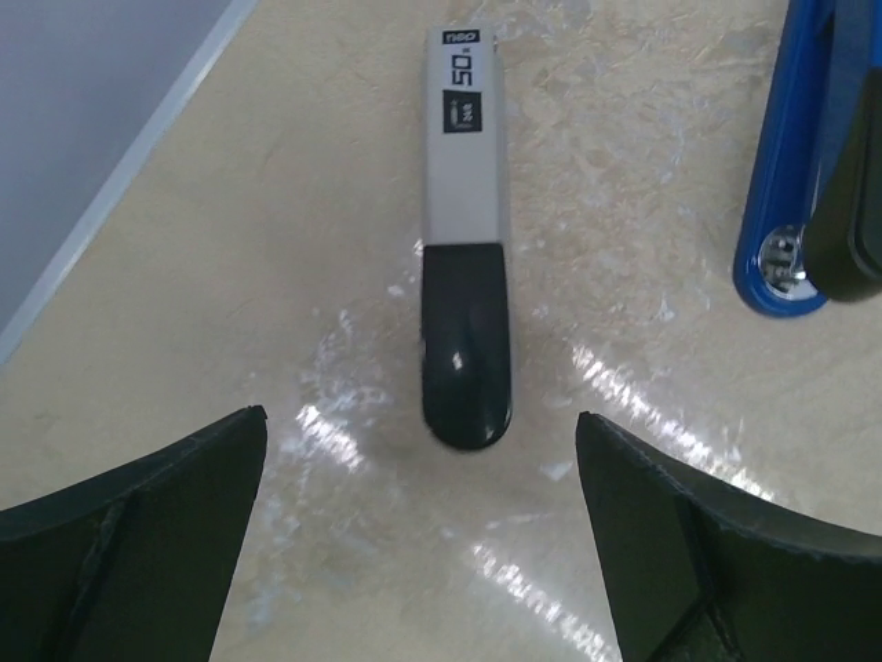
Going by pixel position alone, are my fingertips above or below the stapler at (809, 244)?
below
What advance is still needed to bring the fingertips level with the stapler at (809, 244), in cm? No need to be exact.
approx. 5 cm
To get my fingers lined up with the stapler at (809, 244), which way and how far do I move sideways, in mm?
right: 124 mm
